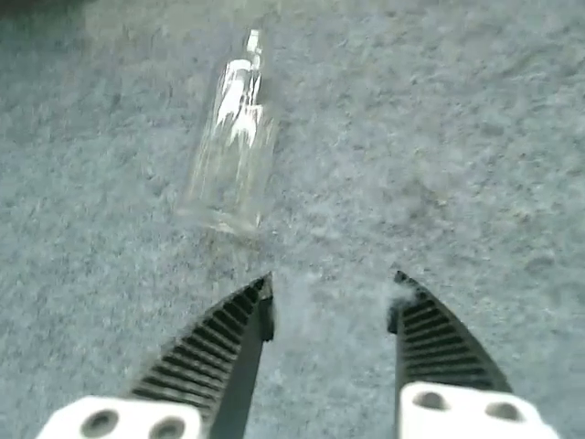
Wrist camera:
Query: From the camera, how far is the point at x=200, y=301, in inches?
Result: 8.3 inches
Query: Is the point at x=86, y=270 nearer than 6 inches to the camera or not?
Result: no
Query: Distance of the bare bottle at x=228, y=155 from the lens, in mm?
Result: 233 millimeters
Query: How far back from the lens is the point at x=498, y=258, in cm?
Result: 17.2 centimeters
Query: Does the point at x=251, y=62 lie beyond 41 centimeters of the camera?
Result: no
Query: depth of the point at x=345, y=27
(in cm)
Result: 23.6 centimeters
